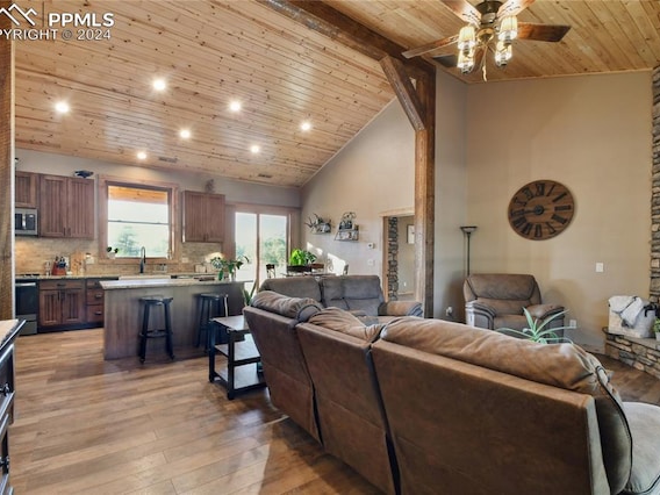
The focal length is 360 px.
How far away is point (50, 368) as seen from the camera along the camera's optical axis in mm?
4000

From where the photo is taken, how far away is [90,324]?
20.0ft

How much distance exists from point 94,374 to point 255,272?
483cm

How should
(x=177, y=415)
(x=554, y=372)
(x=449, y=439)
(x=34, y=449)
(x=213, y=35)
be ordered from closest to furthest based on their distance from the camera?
1. (x=554, y=372)
2. (x=449, y=439)
3. (x=34, y=449)
4. (x=177, y=415)
5. (x=213, y=35)

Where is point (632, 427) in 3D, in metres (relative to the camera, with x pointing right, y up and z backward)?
(1.28, -0.76, -1.49)

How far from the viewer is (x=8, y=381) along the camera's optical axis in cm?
171

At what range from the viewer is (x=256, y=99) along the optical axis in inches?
232

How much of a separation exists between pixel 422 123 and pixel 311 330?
425 centimetres

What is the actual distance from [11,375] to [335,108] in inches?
230

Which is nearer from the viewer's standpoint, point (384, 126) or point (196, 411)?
point (196, 411)

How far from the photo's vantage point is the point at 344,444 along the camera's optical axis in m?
2.04

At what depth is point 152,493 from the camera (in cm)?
201

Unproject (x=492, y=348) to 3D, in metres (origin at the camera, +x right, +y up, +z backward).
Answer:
(0.58, -0.36, -1.28)

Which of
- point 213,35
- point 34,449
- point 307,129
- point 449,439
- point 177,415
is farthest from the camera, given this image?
point 307,129

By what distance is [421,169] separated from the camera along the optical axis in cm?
533

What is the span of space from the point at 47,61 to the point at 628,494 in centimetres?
637

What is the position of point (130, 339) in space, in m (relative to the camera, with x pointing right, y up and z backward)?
(-2.42, -1.12, -4.49)

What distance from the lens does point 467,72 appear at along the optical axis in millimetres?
3089

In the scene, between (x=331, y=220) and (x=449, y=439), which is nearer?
(x=449, y=439)

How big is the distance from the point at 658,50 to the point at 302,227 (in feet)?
22.7

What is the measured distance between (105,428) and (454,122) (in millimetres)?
5737

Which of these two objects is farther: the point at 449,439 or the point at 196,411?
the point at 196,411

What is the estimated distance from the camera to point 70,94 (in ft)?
16.9
